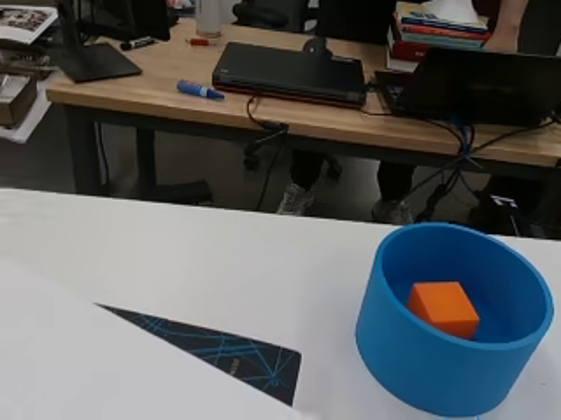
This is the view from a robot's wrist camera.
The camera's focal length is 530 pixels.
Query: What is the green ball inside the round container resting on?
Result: It's an orange cube, not a green ball; it rests on the container's bottom.
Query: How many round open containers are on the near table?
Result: There is one round open container on the near table.
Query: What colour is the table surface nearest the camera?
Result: White
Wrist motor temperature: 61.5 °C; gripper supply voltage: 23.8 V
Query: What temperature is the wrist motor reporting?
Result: The wrist motor is reporting 61.5 °C.
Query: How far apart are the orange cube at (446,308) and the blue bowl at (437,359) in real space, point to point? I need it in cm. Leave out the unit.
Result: 7.7
